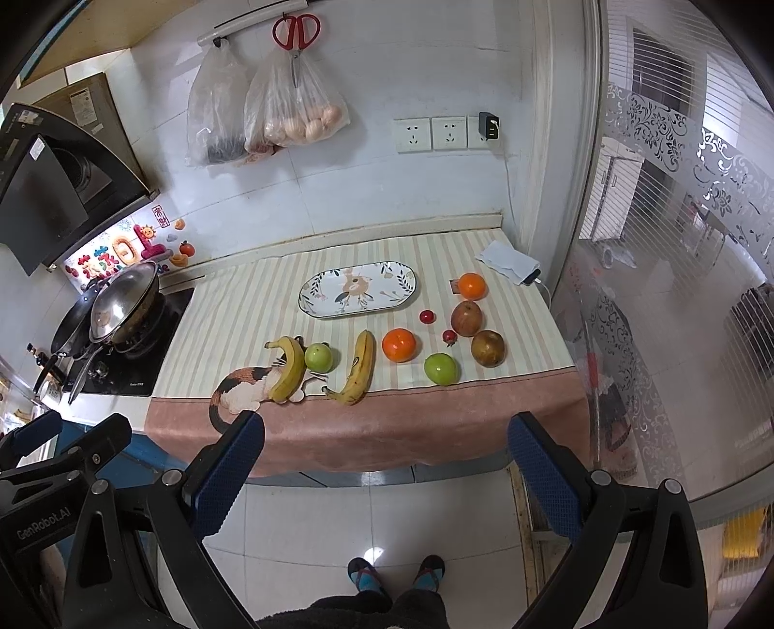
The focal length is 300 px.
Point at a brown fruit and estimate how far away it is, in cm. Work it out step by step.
Pixel: (466, 317)
Endpoints: (454, 331), (478, 307)
Size in pixels = √((478 - 454)² + (331 - 307)²) = 34 px
Real size ≈ 6.6 cm
Distance from the camera = focal length · real size / size in pixels = 300 · 6.6 / 34 = 58.2 cm
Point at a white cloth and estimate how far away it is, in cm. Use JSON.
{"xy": [498, 256], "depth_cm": 70.6}
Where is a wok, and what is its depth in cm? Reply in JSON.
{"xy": [141, 291], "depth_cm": 61.6}
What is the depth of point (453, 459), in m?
0.56
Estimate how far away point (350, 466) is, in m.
0.59
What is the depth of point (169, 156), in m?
0.55
